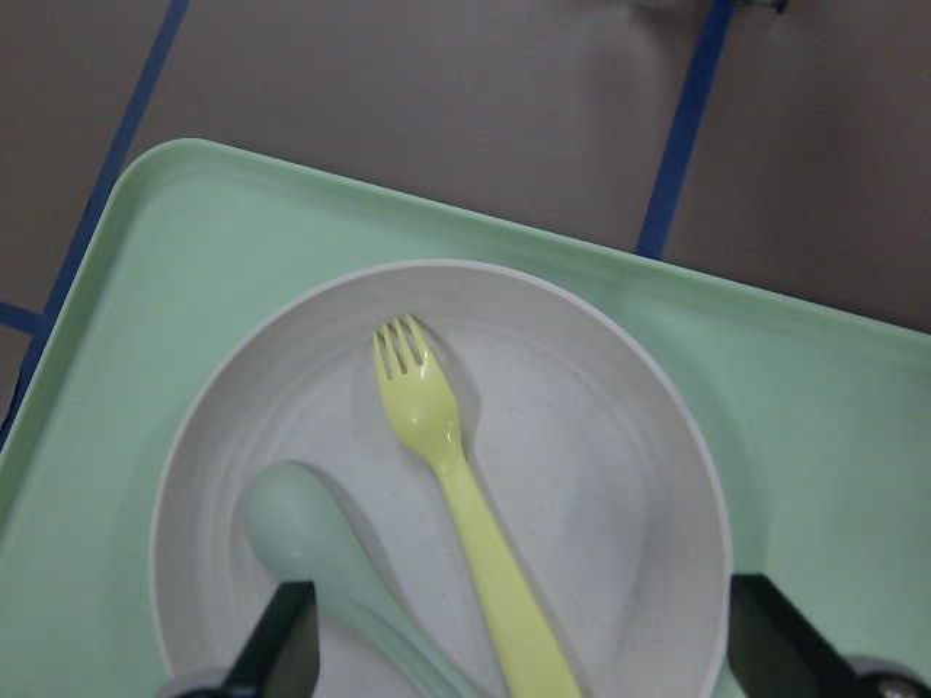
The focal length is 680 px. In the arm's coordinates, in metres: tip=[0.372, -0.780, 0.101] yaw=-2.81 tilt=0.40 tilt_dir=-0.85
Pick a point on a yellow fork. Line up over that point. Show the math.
Yellow fork: pixel (418, 399)
Spot straight below the gripper: (542, 573)
Gap right in the image ≈ -0.040 m
Gap up in the image ≈ 0.061 m
Image right, in the arm's axes = (cos(yaw), sin(yaw)) = (cos(-2.81), sin(-2.81)) = (-0.946, -0.326)
Image up, in the arm's axes = (-sin(yaw), cos(yaw)) = (0.326, -0.946)
Move = gap right × image right + gap up × image up = -0.040 × (-0.946, -0.326) + 0.061 × (0.326, -0.946) = (0.058, -0.045) m
New position = tip + move = (0.372, -0.780) + (0.058, -0.045) = (0.430, -0.825) m
Length of the move = √(0.058² + (-0.045)²) = 0.073 m
Already lined up (within 0.02 m)? 0.073 ≥ 0.02, so no
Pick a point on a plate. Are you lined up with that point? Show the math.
Plate: pixel (586, 451)
Spot straight below the gripper: (542, 573)
Gap right in the image ≈ 0.017 m
Gap up in the image ≈ 0.042 m
Image right, in the arm's axes = (cos(yaw), sin(yaw)) = (cos(-2.81), sin(-2.81)) = (-0.946, -0.326)
Image up, in the arm's axes = (-sin(yaw), cos(yaw)) = (0.326, -0.946)
Move = gap right × image right + gap up × image up = 0.017 × (-0.946, -0.326) + 0.042 × (0.326, -0.946) = (-0.002, -0.045) m
New position = tip + move = (0.372, -0.780) + (-0.002, -0.045) = (0.370, -0.825) m
Length of the move = √((-0.002)² + (-0.045)²) = 0.045 m
Lined up (within 0.02 m)? 0.045 ≥ 0.02, so no
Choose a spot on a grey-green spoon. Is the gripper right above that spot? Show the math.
Grey-green spoon: pixel (301, 537)
Spot straight below the gripper: (542, 573)
Gap right in the image ≈ -0.083 m
Gap up in the image ≈ 0.014 m
Image right, in the arm's axes = (cos(yaw), sin(yaw)) = (cos(-2.81), sin(-2.81)) = (-0.946, -0.326)
Image up, in the arm's axes = (-sin(yaw), cos(yaw)) = (0.326, -0.946)
Move = gap right × image right + gap up × image up = -0.083 × (-0.946, -0.326) + 0.014 × (0.326, -0.946) = (0.083, 0.014) m
New position = tip + move = (0.372, -0.780) + (0.083, 0.014) = (0.455, -0.766) m
Length of the move = √(0.083² + 0.014²) = 0.084 m
Lined up (within 0.02 m)? 0.084 ≥ 0.02, so no
